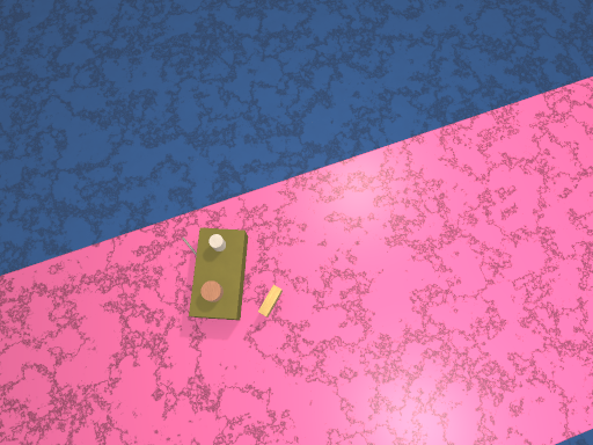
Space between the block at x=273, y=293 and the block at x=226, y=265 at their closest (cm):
4.1
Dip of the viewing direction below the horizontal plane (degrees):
74
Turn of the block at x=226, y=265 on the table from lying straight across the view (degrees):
87
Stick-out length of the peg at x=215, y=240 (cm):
3.9
